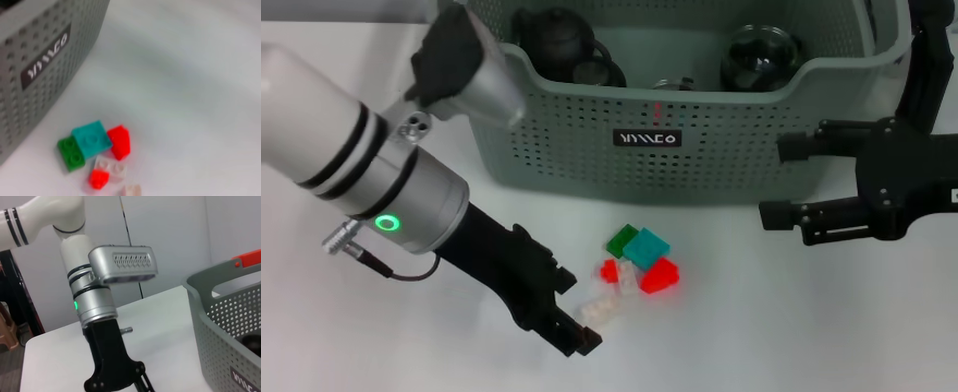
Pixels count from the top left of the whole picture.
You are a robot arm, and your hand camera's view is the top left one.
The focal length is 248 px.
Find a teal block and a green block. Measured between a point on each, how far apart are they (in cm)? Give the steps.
Teal block: pixel (91, 140), depth ≈ 24.3 cm
Green block: pixel (71, 153), depth ≈ 23.0 cm
Difference in the image plane ≈ 1.9 cm
Depth difference = 24.3 − 23.0 = 1.3 cm
Distance = √(difference in the image plane² + depth difference²) = √(1.9² + 1.3²) = 2.3 cm
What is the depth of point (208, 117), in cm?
32.1
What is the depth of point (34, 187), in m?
0.211
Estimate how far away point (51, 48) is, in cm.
16.7
